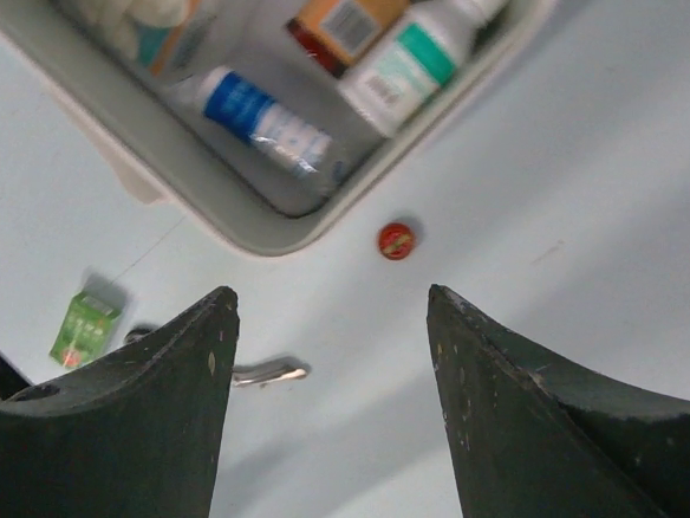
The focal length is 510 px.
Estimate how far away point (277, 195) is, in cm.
35.0
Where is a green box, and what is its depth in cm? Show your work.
Location: (91, 316)
Opposite edges: (62, 323), (106, 345)
Apparent size = √((106 - 62)² + (345 - 323)²) = 49 px
Physical size ≈ 3.6 cm
Distance from the camera = focal length × physical size / apparent size = 510 × 3.6 / 49 = 37.5 cm
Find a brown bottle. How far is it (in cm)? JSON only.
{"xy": [359, 2], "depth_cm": 27.4}
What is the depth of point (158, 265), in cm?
38.3
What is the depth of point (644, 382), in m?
0.37
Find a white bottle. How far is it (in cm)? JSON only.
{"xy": [418, 56], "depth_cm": 27.8}
